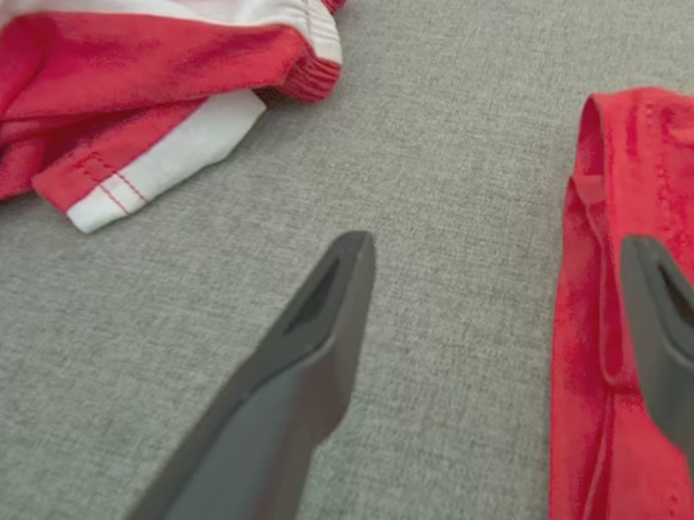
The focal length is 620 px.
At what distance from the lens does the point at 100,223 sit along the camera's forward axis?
0.580 feet

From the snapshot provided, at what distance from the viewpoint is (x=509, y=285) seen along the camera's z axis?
148 mm

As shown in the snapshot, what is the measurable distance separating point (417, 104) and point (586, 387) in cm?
10.8

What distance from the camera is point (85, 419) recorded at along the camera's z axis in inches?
5.75

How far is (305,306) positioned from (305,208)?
0.087 metres

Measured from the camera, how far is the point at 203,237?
0.173 m

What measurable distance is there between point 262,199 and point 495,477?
97mm

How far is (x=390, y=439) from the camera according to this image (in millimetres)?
131

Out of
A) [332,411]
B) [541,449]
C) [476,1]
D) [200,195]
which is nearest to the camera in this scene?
[332,411]

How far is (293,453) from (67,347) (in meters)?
0.099

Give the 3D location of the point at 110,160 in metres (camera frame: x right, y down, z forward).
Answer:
(-0.061, -0.027, 0.175)

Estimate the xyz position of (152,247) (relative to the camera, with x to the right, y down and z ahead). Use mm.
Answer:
(-49, -4, 173)

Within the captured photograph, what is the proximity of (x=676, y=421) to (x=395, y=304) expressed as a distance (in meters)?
0.082

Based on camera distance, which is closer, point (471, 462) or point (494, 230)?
point (471, 462)

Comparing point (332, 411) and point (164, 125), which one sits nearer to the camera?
point (332, 411)

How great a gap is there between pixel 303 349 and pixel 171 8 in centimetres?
12.3

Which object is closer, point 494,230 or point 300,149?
point 494,230

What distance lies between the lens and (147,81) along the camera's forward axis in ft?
0.553

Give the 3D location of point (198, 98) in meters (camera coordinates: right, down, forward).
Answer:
(-0.040, -0.044, 0.176)

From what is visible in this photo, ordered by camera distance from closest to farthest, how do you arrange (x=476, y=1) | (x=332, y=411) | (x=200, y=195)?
(x=332, y=411)
(x=200, y=195)
(x=476, y=1)

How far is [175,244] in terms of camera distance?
172 mm

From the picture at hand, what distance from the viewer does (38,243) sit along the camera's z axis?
0.180m

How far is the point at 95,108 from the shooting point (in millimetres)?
174
